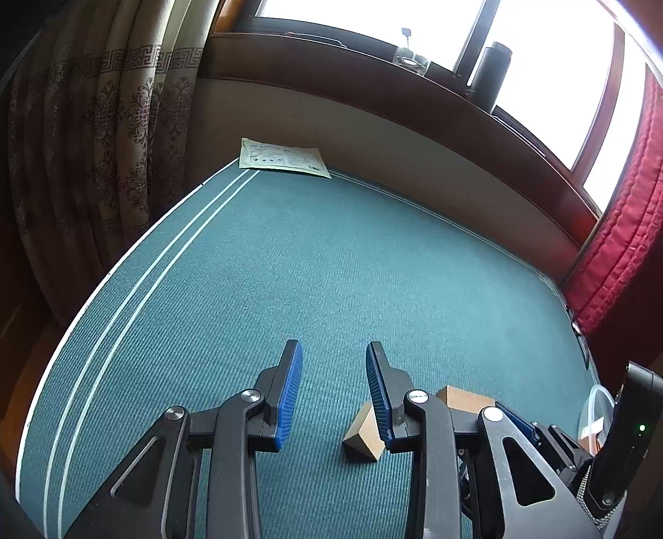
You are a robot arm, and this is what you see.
Operator: What distance separates the spot at (455, 169) from the camera?
Robot: Approximately 44.8 centimeters
Operator: What's the distance to the spot at (151, 453) from the camera position?
Robot: Approximately 4.5 centimeters
Operator: please estimate depth for the spot at (194, 384)
Robot: Approximately 13.1 centimeters
Operator: Range to the spot at (388, 425)?
Robot: Approximately 7.1 centimeters
